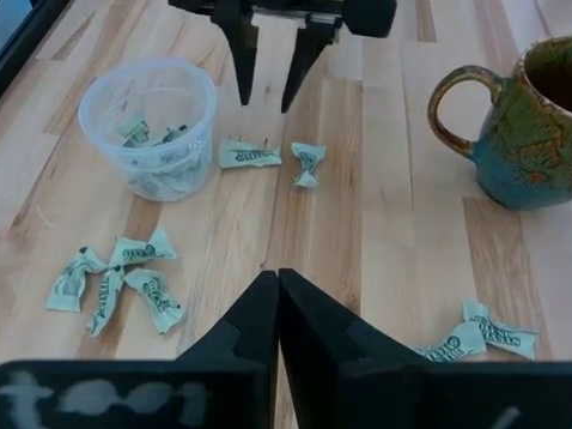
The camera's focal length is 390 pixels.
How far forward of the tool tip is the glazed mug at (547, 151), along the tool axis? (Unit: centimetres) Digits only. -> 16.6
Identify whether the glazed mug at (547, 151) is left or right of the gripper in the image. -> right
